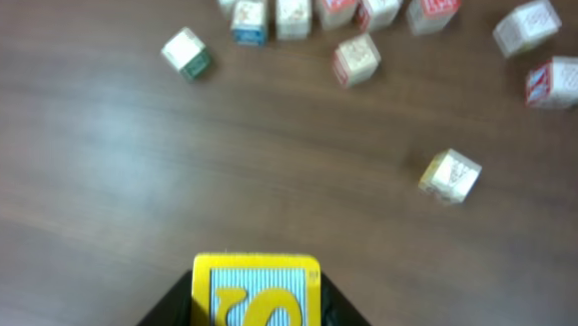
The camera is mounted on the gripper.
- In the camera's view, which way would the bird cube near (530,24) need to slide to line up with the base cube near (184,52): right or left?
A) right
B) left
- B) left
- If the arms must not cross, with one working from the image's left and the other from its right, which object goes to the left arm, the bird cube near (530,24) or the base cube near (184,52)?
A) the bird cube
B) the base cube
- B) the base cube
